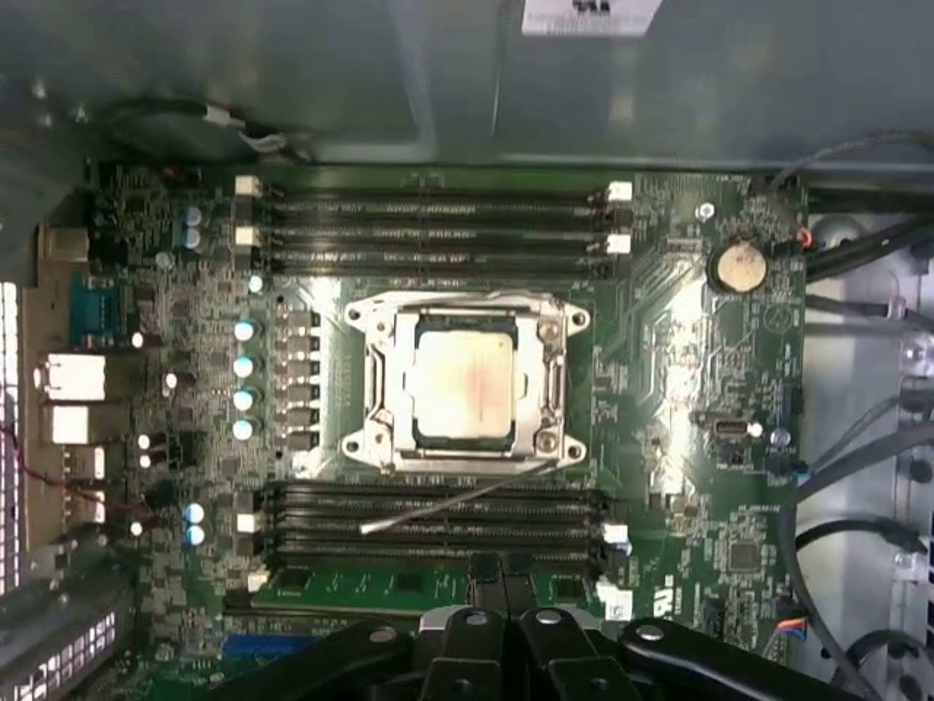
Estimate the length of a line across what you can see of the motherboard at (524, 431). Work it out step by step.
True span ≈ 30.0 cm
Opposite edges: (53, 431), (797, 431)
Span in the image = 797 − 53 = 744 px
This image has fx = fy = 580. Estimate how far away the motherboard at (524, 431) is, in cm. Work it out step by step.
Depth = focal length × true span / span in the image = 580 × 30.0 / 744 = 23.4 cm
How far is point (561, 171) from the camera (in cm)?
24.0
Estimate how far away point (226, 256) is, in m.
0.24
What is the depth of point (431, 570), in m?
0.24
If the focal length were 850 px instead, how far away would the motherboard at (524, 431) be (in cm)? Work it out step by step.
Depth = focal length × true span / span in the image = 850 × 30.0 / 744 = 34.3 cm
